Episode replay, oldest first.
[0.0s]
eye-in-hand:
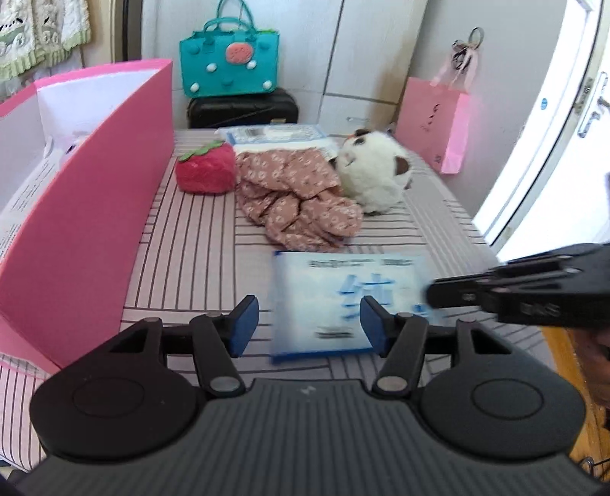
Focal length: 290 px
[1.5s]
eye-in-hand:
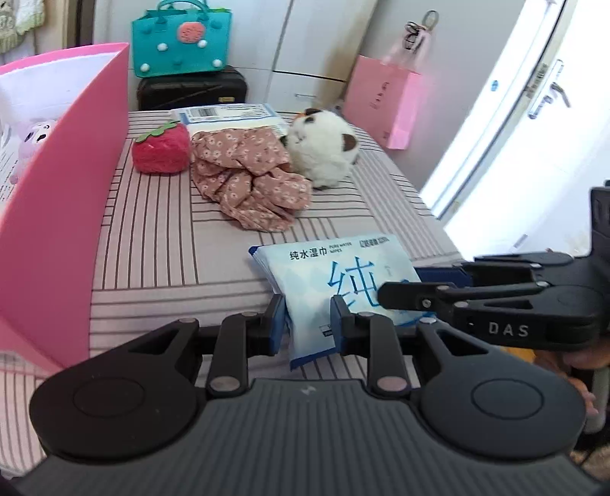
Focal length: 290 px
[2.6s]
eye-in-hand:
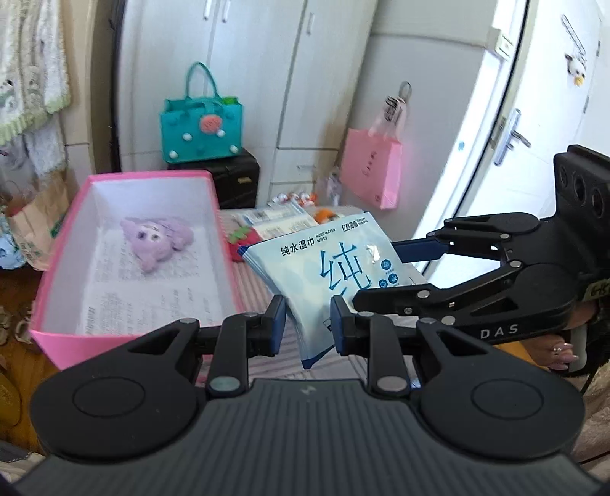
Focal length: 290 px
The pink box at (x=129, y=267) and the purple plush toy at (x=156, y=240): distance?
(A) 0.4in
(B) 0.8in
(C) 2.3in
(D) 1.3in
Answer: (C)
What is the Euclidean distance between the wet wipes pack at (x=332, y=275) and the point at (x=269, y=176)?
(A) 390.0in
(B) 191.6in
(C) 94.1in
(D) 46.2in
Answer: (D)
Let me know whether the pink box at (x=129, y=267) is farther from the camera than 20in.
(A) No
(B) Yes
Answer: (A)
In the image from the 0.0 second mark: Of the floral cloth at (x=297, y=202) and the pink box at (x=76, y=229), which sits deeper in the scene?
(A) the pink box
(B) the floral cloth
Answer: (B)
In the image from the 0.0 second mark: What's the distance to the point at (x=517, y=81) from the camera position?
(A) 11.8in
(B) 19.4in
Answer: (B)
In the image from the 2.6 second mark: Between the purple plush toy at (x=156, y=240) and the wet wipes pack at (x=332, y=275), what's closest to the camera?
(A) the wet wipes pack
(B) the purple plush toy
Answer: (A)
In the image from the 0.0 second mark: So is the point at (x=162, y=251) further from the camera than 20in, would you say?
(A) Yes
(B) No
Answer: (B)
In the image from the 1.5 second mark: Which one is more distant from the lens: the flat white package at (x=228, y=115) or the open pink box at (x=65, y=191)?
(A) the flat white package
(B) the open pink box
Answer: (A)
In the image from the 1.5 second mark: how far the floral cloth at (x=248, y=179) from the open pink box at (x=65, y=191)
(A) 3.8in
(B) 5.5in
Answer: (B)
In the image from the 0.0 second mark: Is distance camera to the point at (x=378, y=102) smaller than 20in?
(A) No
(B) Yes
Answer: (A)
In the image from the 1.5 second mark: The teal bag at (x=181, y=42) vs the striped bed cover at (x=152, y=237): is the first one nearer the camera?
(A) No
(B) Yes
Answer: (A)
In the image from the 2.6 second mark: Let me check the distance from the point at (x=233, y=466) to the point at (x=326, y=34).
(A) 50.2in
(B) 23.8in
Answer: (A)
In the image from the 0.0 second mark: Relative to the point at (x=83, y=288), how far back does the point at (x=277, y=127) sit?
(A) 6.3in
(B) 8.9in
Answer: (B)
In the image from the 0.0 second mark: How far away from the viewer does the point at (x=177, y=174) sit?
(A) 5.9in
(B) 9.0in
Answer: (B)
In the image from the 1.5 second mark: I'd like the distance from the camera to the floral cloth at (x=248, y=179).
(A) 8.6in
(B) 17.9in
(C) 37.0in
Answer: (A)
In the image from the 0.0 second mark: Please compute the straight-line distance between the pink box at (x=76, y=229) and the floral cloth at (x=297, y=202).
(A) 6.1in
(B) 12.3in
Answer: (A)
